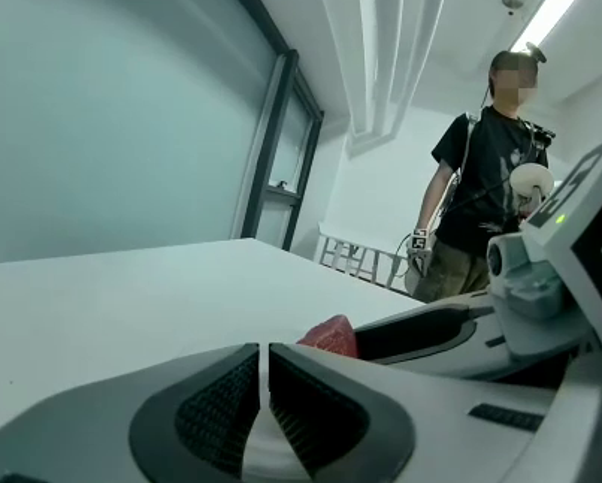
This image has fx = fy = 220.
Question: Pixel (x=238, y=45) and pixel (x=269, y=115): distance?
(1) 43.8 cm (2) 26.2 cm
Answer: (1)

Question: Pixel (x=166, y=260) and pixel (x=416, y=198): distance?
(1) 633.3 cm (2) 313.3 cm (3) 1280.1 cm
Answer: (2)

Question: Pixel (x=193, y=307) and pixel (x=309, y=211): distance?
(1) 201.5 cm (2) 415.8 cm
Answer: (1)

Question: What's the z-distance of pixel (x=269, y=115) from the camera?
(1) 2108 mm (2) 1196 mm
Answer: (2)

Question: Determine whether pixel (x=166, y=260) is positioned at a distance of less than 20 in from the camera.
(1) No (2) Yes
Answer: (2)

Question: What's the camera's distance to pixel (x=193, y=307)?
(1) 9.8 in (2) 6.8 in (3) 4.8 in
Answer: (1)

